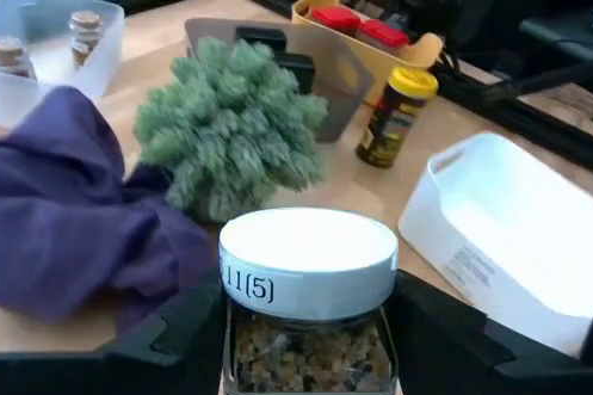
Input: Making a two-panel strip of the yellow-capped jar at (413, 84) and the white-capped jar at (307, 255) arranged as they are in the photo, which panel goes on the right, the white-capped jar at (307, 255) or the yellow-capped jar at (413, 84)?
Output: the yellow-capped jar
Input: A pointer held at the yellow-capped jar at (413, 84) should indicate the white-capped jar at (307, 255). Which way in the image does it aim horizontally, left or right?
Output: left
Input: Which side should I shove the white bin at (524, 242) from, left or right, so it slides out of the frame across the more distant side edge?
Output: right
